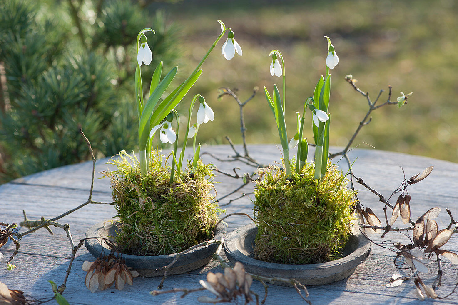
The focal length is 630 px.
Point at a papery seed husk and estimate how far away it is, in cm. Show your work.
Location: (439, 240)
Edge pixels: (425, 251), (450, 231)
Span in pixels = √((450 − 425)² + (251 − 231)²) = 32 px
True span ≈ 3.1 cm
Depth = focal length × true span / span in pixels = 630 × 3.1 / 32 = 61.0 cm
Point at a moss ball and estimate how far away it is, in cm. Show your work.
Location: (162, 206)
Edge pixels: (113, 192), (216, 221)
Span in pixels = √((216 − 113)² + (221 − 192)²) = 107 px
True span ≈ 10.4 cm
Depth = focal length × true span / span in pixels = 630 × 10.4 / 107 = 61.2 cm
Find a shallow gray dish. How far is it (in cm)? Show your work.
Location: (298, 272)
Edge pixels: (225, 251), (357, 265)
Span in pixels = √((357 − 225)² + (265 − 251)²) = 133 px
True span ≈ 12.3 cm
Depth = focal length × true span / span in pixels = 630 × 12.3 / 133 = 58.3 cm
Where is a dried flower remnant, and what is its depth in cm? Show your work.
Location: (227, 285)
Edge pixels: (197, 298), (252, 278)
Span in pixels = √((252 − 197)² + (298 − 278)²) = 59 px
True span ≈ 4.7 cm
Depth = focal length × true span / span in pixels = 630 × 4.7 / 59 = 50.2 cm
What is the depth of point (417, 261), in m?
0.592
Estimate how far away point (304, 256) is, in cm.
59.5
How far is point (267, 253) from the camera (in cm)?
59.7
